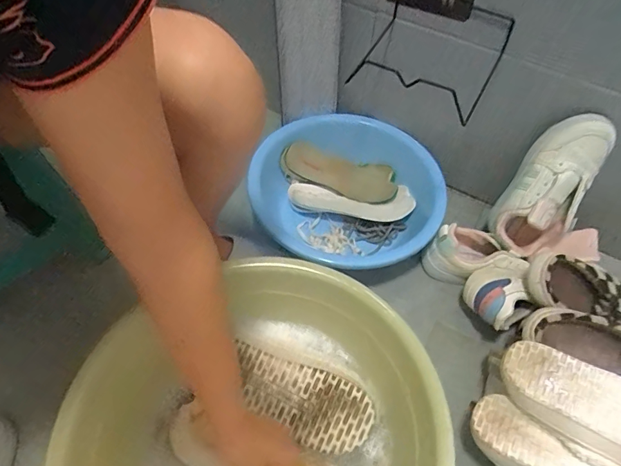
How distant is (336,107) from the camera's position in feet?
2.666

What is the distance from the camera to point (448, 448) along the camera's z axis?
1.497ft

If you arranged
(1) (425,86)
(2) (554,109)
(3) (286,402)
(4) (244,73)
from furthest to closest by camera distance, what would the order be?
(1) (425,86), (2) (554,109), (3) (286,402), (4) (244,73)

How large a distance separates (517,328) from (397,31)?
0.514m

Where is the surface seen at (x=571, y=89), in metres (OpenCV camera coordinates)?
(0.398, -0.218, 0.645)

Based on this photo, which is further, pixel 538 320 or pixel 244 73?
pixel 538 320

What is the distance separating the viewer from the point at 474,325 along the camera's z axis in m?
0.696

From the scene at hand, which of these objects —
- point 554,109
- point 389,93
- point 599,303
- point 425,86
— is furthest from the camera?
point 389,93

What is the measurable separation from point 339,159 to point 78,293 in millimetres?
513

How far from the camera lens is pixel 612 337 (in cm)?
55.9

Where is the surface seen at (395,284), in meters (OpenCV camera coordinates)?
(0.151, 0.091, 0.757)

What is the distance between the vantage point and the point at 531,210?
631 mm

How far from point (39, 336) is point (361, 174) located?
0.612 m

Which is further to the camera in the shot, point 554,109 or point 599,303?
point 554,109

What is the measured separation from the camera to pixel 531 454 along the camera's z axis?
1.622ft

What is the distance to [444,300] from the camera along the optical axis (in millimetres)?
725

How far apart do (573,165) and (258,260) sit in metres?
0.481

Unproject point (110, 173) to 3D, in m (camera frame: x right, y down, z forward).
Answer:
(-0.124, -0.037, 0.273)

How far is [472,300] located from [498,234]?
0.115 meters

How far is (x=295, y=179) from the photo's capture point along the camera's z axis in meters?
0.812

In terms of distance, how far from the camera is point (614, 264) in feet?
2.547

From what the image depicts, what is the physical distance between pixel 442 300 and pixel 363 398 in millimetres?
249

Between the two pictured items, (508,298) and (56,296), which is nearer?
(508,298)
